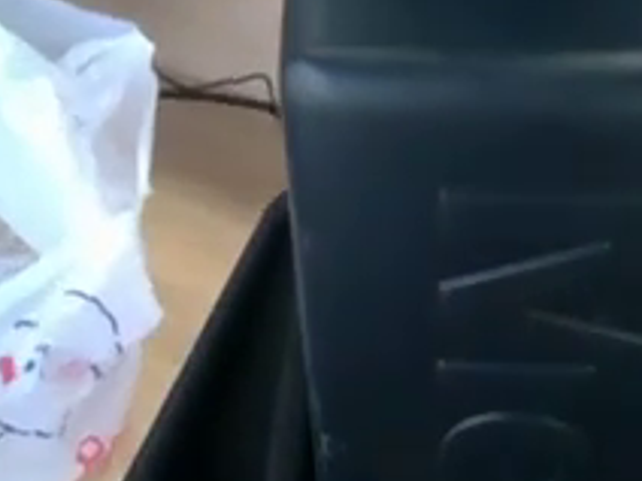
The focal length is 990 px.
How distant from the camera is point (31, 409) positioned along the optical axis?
0.326 metres

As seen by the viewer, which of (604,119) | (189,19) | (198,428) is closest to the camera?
(604,119)

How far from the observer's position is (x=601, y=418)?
0.068 m

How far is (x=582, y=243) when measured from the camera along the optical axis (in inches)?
2.35

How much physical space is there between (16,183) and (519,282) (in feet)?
1.159

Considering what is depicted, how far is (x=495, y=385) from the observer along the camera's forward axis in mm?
68

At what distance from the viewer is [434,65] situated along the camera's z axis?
2.17 inches

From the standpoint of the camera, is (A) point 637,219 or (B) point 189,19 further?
(B) point 189,19

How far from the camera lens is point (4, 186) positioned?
1.295ft

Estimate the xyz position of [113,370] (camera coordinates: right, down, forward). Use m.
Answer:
(-0.072, 0.046, 0.359)

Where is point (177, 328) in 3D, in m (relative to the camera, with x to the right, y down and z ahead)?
(-0.062, 0.039, 0.445)

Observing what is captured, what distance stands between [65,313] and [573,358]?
0.296 m

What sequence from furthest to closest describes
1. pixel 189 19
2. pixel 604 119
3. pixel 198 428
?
1. pixel 189 19
2. pixel 198 428
3. pixel 604 119

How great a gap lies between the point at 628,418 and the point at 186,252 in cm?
44.5

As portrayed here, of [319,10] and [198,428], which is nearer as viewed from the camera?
[319,10]

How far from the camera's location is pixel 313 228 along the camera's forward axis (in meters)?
0.062

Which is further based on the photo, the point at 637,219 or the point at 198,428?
the point at 198,428

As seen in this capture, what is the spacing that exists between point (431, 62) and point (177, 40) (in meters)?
0.699

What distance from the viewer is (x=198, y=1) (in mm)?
704

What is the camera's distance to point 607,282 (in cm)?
6.1

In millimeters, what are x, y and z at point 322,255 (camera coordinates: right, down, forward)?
(0, 1, 63)

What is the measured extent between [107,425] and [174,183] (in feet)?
0.794
